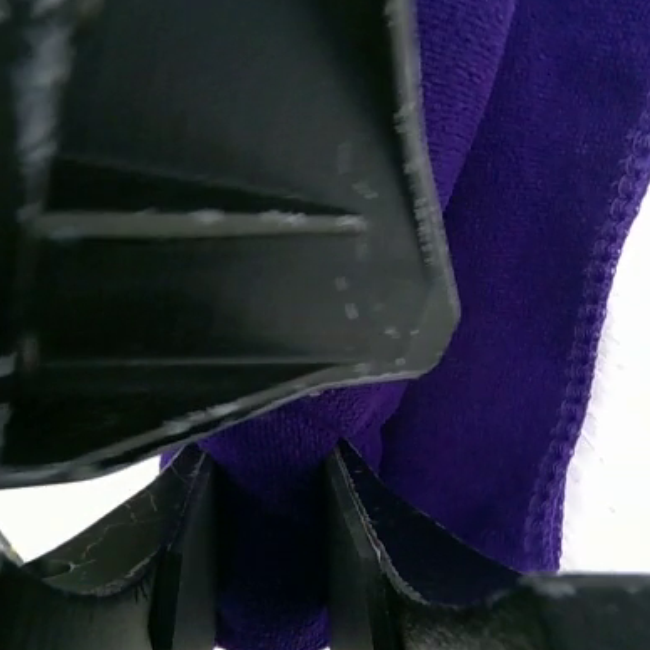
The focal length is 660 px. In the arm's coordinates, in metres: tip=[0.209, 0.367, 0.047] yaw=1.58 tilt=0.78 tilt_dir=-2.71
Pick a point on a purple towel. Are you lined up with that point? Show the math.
Purple towel: at (553, 54)
Going straight down, the gripper lands at: (324, 408)
Gap right in the picture ~ 0.054 m
Gap up in the picture ~ 0.082 m
Picture right, in the arm's axes = (cos(yaw), sin(yaw)) = (cos(1.58), sin(1.58)) = (-0.009, 1.000)
Picture up, in the arm's axes = (-sin(yaw), cos(yaw)) = (-1.000, -0.009)
Move = gap right * picture right + gap up * picture up = 0.054 * (-0.009, 1.000) + 0.082 * (-1.000, -0.009) = (-0.082, 0.053) m
Target = tip + move = (0.209, 0.367) + (-0.082, 0.053) = (0.127, 0.420) m
Distance to move = sqrt((-0.082)**2 + 0.053**2) = 0.098 m
Lined up (within 0.02 m)? 0.098 >= 0.02, so no
